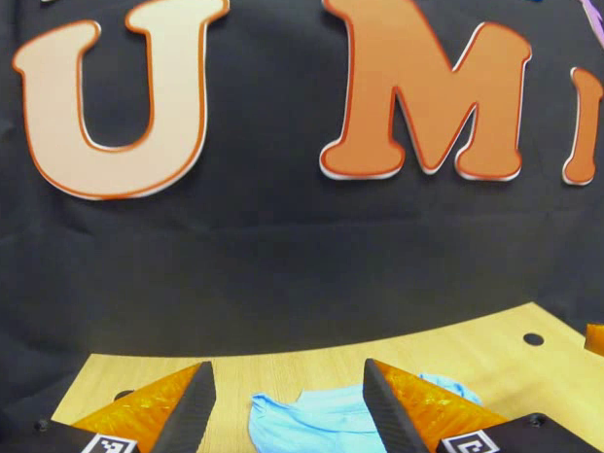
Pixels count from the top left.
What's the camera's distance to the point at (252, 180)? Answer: Depth: 40.2 centimetres.
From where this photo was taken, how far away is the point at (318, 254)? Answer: Maybe 47.0 centimetres.
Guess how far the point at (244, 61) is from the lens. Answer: Depth: 33.7 centimetres.
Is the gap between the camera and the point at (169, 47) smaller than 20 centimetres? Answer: no
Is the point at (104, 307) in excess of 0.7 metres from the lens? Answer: no
